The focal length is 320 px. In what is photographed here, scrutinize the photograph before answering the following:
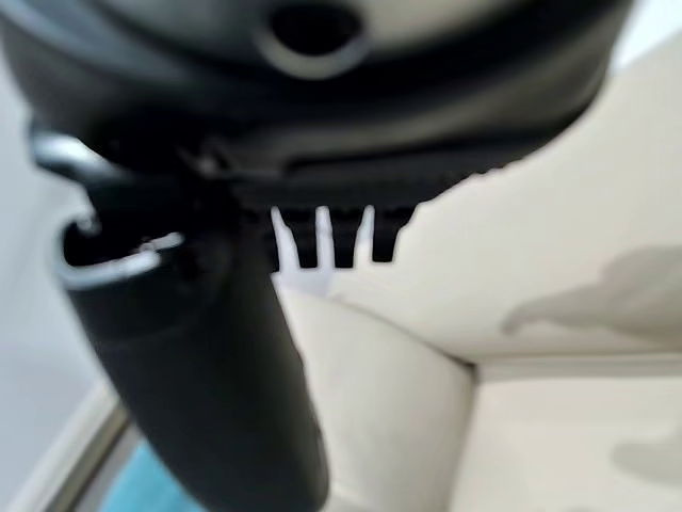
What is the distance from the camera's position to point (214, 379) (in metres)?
0.07

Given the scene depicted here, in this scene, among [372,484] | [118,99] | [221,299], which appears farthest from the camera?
[372,484]

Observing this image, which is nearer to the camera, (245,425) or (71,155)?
(71,155)

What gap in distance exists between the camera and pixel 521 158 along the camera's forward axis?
6.1cm

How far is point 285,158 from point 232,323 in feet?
0.12

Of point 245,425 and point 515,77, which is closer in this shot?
point 515,77

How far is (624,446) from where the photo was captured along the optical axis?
11.03 inches

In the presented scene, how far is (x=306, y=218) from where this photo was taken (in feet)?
0.38

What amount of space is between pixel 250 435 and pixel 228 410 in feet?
0.04

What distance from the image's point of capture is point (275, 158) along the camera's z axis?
0.179ft

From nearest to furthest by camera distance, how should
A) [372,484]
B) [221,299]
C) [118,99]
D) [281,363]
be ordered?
[118,99] → [221,299] → [281,363] → [372,484]

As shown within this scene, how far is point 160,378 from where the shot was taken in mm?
68

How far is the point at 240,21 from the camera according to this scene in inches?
1.53

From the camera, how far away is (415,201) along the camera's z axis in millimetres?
75

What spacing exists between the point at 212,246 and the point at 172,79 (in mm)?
29

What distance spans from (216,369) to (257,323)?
1.3 cm

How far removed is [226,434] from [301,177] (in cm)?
6.6

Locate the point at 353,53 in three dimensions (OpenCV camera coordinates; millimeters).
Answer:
(2, -28, 43)

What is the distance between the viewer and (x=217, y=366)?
0.07 meters

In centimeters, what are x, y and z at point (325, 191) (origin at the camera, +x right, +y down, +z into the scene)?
(-0.3, -1.5, 6.6)

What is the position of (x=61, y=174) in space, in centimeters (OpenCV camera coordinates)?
(-4.6, -1.5, 5.3)

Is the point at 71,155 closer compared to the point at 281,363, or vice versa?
the point at 71,155
